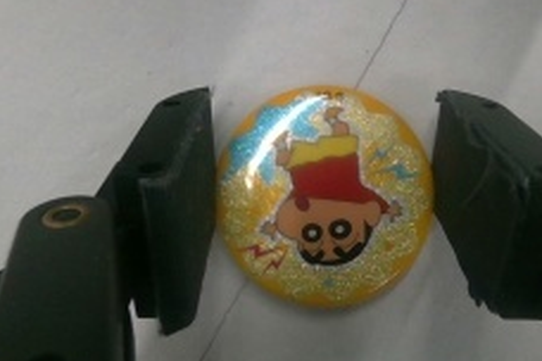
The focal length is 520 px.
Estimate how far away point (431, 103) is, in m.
0.108
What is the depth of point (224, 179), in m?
0.095
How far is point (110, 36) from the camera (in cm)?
11.0
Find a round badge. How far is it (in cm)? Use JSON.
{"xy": [322, 172], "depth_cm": 9.3}
